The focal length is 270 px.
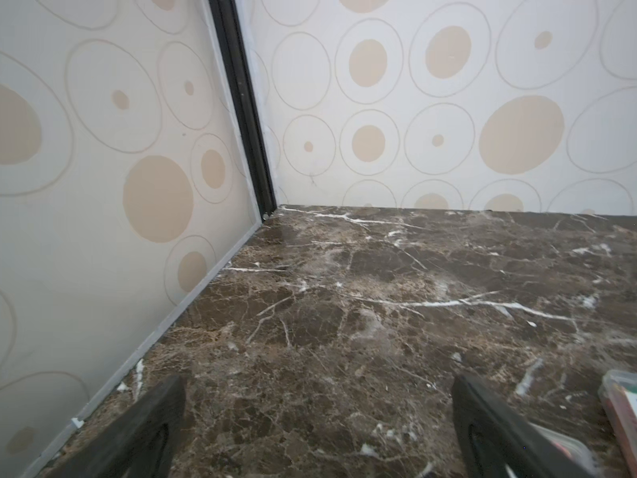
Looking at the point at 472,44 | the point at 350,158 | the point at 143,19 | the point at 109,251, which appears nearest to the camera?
the point at 109,251

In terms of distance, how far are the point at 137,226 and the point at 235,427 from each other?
24.8 cm

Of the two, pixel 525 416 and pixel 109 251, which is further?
pixel 109 251

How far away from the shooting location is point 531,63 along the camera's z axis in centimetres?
35.9

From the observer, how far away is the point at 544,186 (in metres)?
0.421

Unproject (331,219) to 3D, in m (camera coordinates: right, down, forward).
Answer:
(0.023, -0.032, 0.462)

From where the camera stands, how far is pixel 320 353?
0.815 feet

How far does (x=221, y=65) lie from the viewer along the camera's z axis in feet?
1.447

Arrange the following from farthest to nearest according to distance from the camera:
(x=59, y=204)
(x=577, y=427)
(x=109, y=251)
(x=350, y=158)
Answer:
1. (x=350, y=158)
2. (x=109, y=251)
3. (x=59, y=204)
4. (x=577, y=427)

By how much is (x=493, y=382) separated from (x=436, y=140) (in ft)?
1.132

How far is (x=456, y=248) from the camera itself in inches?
13.94

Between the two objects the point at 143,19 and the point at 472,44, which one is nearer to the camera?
the point at 143,19

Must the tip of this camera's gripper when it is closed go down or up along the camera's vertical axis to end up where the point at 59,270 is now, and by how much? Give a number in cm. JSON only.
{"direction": "up", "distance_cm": 2.2}

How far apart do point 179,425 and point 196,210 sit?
0.365 m

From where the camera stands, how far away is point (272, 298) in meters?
0.316

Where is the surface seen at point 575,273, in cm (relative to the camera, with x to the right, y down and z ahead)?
(28.1, 3.6, 29.3)

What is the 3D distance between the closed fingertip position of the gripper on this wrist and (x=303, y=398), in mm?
141

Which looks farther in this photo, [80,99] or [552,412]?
[80,99]

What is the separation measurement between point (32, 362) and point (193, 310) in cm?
13.6

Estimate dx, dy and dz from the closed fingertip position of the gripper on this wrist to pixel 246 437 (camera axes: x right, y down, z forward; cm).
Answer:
(-5.3, 8.8, 10.3)

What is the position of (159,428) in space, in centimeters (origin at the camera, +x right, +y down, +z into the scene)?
(-4.7, 5.3, 7.9)

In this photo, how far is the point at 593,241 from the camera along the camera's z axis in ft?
1.096

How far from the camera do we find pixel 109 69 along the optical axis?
0.935 ft

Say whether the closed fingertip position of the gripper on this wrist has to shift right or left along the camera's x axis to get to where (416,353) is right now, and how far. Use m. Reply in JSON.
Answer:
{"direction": "right", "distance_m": 0.087}

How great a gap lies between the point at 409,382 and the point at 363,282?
0.123 m

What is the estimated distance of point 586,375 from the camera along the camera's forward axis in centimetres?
20.6

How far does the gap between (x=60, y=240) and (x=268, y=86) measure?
0.372 meters
